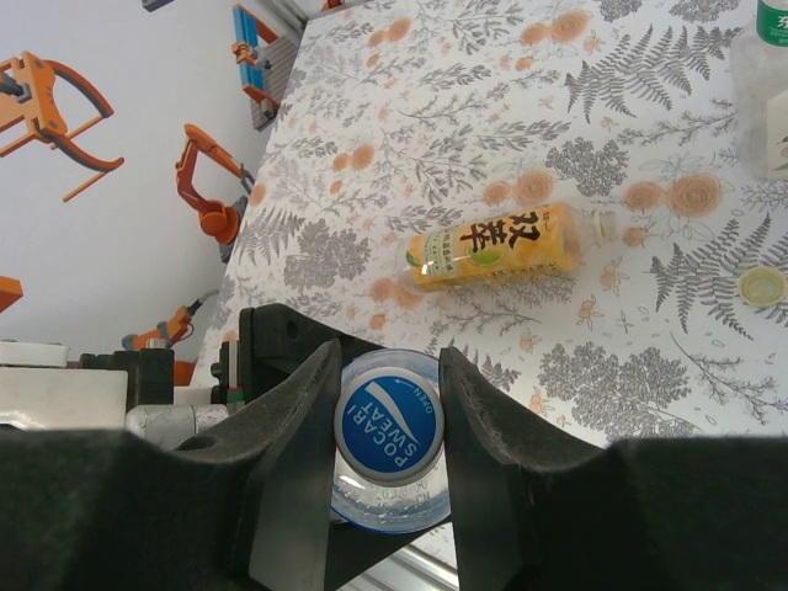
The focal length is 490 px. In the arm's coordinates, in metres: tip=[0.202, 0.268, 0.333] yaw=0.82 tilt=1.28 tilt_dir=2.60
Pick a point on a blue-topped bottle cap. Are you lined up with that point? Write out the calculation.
Blue-topped bottle cap: pixel (389, 427)
Spot straight below the gripper: (621, 426)
Error right in the image: about 0.012 m (as if seen from straight overhead; perspective puts the point's pixel left of the landing spot)
Error up in the image: about -0.023 m
Image right, in the arm's axes = (cos(yaw), sin(yaw)) = (cos(0.82), sin(0.82)) = (0.682, 0.731)
Image up, in the arm's axes = (-sin(yaw), cos(yaw)) = (-0.731, 0.682)
Move = error right * image right + error up * image up = 0.012 * (0.682, 0.731) + (-0.023) * (-0.731, 0.682) = (0.025, -0.007) m
Goal = tip + move = (0.202, 0.268) + (0.025, -0.007) = (0.227, 0.261) m
Distance to move = sqrt(0.025^2 + (-0.007)^2) = 0.026 m
Lined up (within 0.02 m)? 0.026 >= 0.02, so no
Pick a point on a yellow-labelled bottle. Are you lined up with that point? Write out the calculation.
Yellow-labelled bottle: pixel (493, 246)
Spot straight below the gripper: (621, 426)
Error right in the image: about -0.075 m
Error up in the image: about 0.158 m
Image right, in the arm's axes = (cos(yaw), sin(yaw)) = (cos(0.82), sin(0.82)) = (0.682, 0.731)
Image up, in the arm's axes = (-sin(yaw), cos(yaw)) = (-0.731, 0.682)
Move = error right * image right + error up * image up = -0.075 * (0.682, 0.731) + 0.158 * (-0.731, 0.682) = (-0.167, 0.053) m
Goal = tip + move = (0.202, 0.268) + (-0.167, 0.053) = (0.035, 0.321) m
Distance to move = sqrt((-0.167)^2 + 0.053^2) = 0.175 m
Lined up (within 0.02 m)? 0.175 >= 0.02, so no
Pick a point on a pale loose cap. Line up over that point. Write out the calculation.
Pale loose cap: pixel (761, 287)
Spot straight below the gripper: (621, 426)
Error right in the image: about 0.115 m
Error up in the image: about 0.098 m
Image right, in the arm's axes = (cos(yaw), sin(yaw)) = (cos(0.82), sin(0.82)) = (0.682, 0.731)
Image up, in the arm's axes = (-sin(yaw), cos(yaw)) = (-0.731, 0.682)
Move = error right * image right + error up * image up = 0.115 * (0.682, 0.731) + 0.098 * (-0.731, 0.682) = (0.007, 0.151) m
Goal = tip + move = (0.202, 0.268) + (0.007, 0.151) = (0.209, 0.419) m
Distance to move = sqrt(0.007^2 + 0.151^2) = 0.151 m
Already lined up (within 0.02 m)? 0.151 >= 0.02, so no
